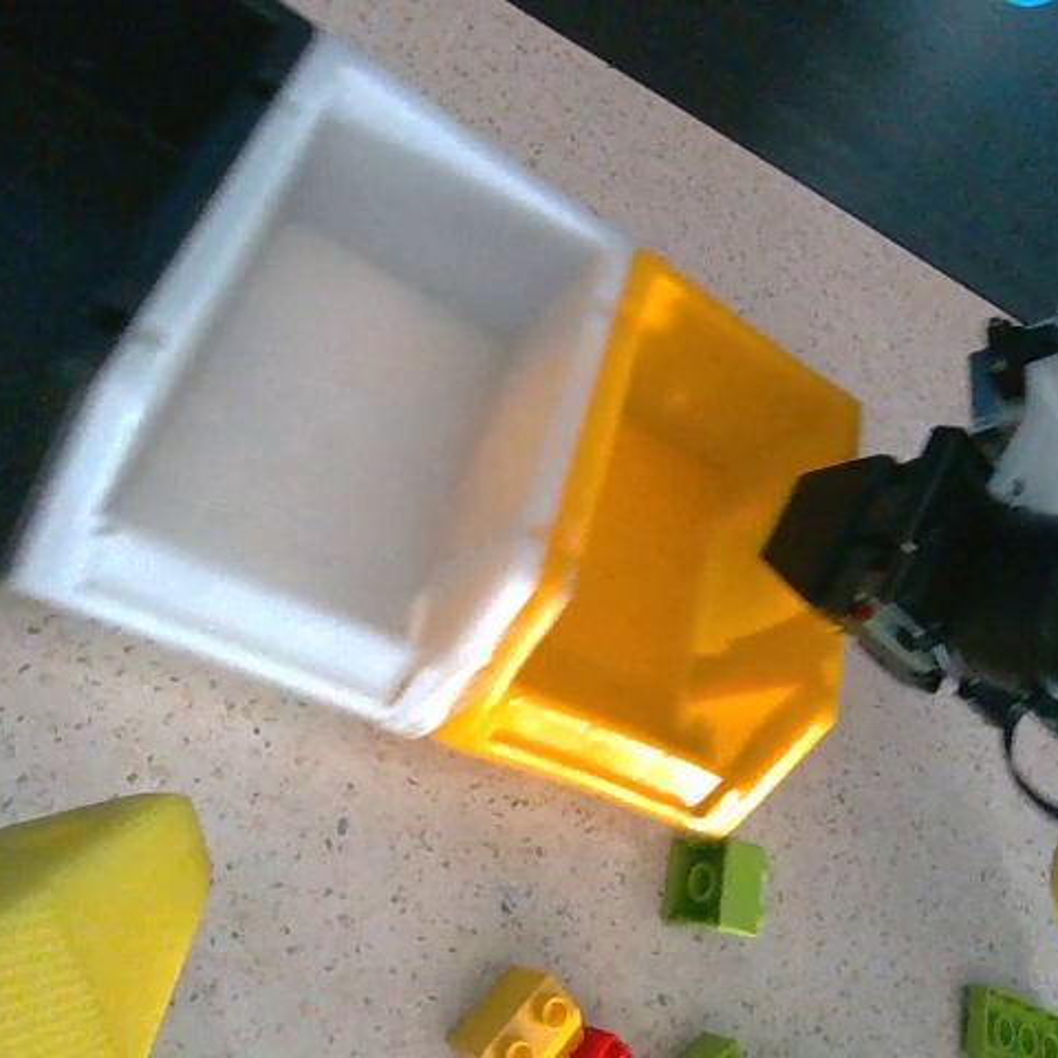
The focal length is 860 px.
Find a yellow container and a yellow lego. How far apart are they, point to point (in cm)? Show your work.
Yellow container: at (660, 761), depth ≈ 29.4 cm
Yellow lego: at (521, 1021), depth ≈ 26.6 cm
Offset across the image ≈ 8.7 cm
Depth offset = 29.4 − 26.6 = 2.8 cm
Distance = √(offset across the image² + depth offset²) = √(8.7² + 2.8²) = 9.1 cm
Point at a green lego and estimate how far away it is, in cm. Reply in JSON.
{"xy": [715, 884], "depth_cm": 31.4}
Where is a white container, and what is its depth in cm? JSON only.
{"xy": [243, 640], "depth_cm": 23.9}
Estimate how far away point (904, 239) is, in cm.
55.7
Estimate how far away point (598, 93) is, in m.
0.453
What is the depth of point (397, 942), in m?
0.275
